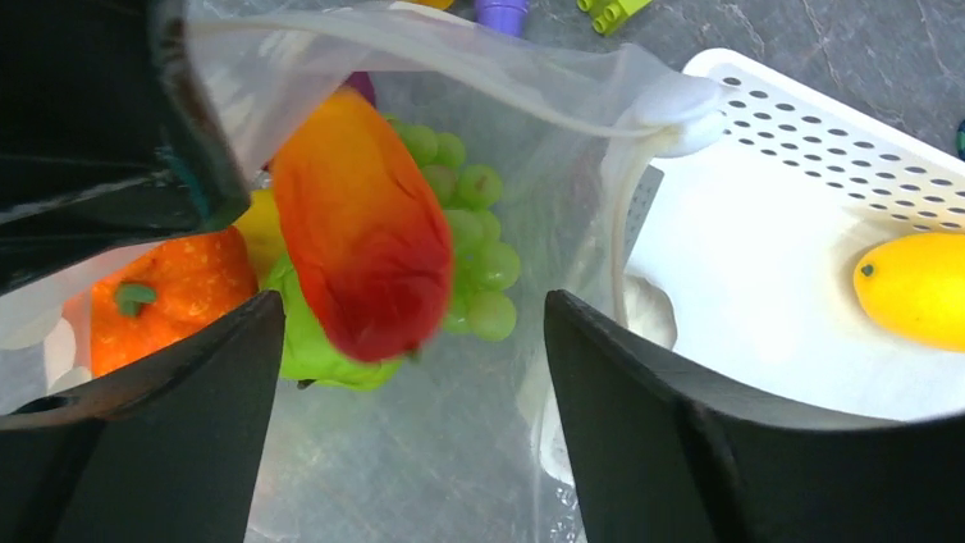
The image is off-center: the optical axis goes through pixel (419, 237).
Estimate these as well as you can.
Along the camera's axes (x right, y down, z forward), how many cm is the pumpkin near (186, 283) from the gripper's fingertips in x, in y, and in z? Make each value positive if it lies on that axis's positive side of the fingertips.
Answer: [-8.8, 0.1, 6.2]
